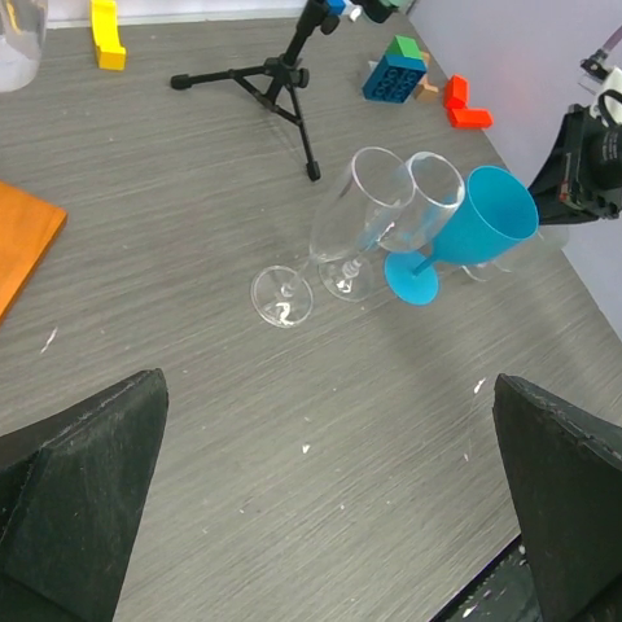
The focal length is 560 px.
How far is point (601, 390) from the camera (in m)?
0.74
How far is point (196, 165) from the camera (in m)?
0.60
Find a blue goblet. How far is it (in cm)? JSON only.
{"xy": [485, 233], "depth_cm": 52.5}
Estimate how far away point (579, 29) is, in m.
0.73
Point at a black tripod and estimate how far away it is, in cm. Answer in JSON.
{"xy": [279, 68], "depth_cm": 61.8}
